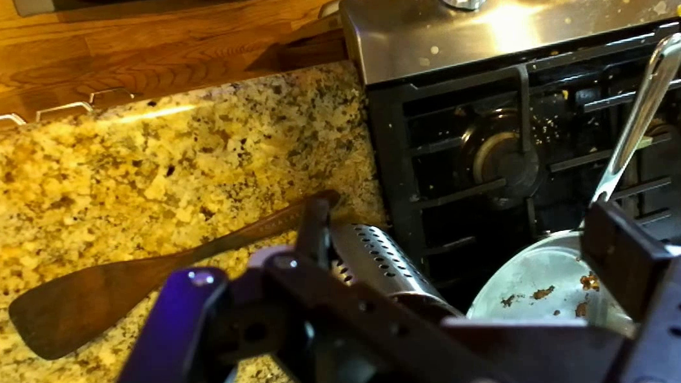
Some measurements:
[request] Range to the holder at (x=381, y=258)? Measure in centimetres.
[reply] about 41.1 cm
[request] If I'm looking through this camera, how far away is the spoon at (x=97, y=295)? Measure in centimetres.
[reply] about 47.3 cm
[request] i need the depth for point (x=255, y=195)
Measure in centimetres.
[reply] about 49.4 cm
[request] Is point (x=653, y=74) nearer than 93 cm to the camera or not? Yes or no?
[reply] yes
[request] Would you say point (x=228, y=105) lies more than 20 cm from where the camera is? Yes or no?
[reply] yes
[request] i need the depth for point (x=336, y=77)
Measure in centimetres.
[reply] about 48.1 cm
